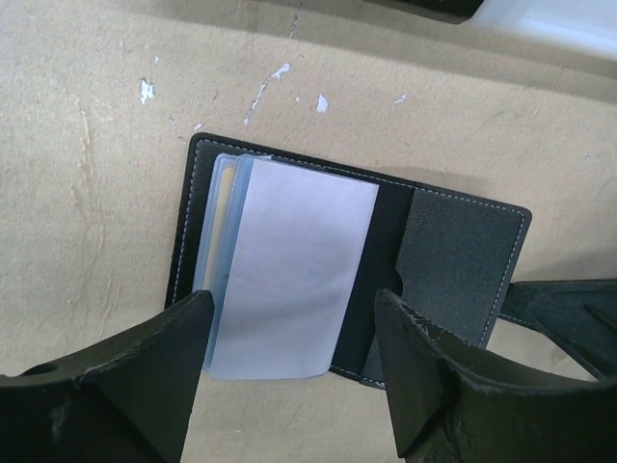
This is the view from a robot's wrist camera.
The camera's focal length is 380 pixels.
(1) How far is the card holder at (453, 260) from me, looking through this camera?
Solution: Close to 17.5 centimetres.
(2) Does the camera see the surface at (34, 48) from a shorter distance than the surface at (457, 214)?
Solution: Yes
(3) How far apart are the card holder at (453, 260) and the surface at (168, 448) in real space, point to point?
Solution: It comes to 13.7 centimetres.
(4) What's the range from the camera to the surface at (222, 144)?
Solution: Roughly 15.6 centimetres.
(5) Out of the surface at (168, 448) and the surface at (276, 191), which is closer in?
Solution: The surface at (168, 448) is in front.
